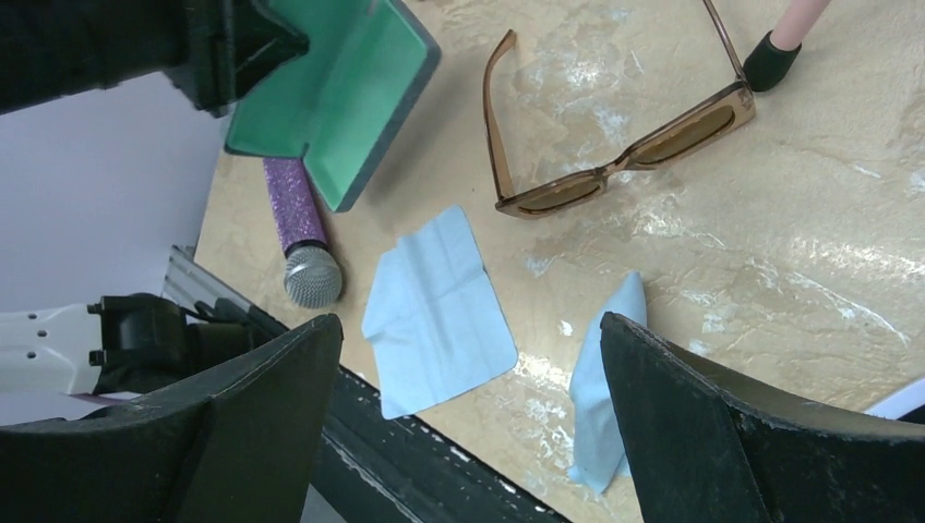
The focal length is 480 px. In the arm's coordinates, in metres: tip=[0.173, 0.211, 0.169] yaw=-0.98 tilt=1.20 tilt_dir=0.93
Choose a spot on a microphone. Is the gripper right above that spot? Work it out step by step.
Microphone: at (313, 280)
Going straight down, the gripper lands at: (645, 369)
Offset right in the picture ≈ -0.263 m
Offset up in the picture ≈ 0.081 m
Picture right, in the arm's axes = (cos(yaw), sin(yaw)) = (cos(-0.98), sin(-0.98)) = (0.557, -0.830)
Picture up, in the arm's axes = (-sin(yaw), cos(yaw)) = (0.830, 0.557)
Move = offset right × picture right + offset up × picture up = -0.263 × (0.557, -0.830) + 0.081 × (0.830, 0.557) = (-0.079, 0.263) m
Goal = tip + move = (0.173, 0.211) + (-0.079, 0.263) = (0.094, 0.474) m
Length of the move = √((-0.079)² + 0.263²) = 0.275 m
Lined up (within 0.02 m)? 0.275 ≥ 0.02, so no
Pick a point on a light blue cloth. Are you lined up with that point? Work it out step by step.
Light blue cloth: at (434, 326)
Going straight down, the gripper lands at: (645, 369)
Offset right in the picture ≈ -0.158 m
Offset up in the picture ≈ 0.037 m
Picture right, in the arm's axes = (cos(yaw), sin(yaw)) = (cos(-0.98), sin(-0.98)) = (0.557, -0.830)
Picture up, in the arm's axes = (-sin(yaw), cos(yaw)) = (0.830, 0.557)
Move = offset right × picture right + offset up × picture up = -0.158 × (0.557, -0.830) + 0.037 × (0.830, 0.557) = (-0.057, 0.152) m
Goal = tip + move = (0.173, 0.211) + (-0.057, 0.152) = (0.116, 0.363) m
Length of the move = √((-0.057)² + 0.152²) = 0.162 m
Lined up (within 0.02 m)? 0.162 ≥ 0.02, so no
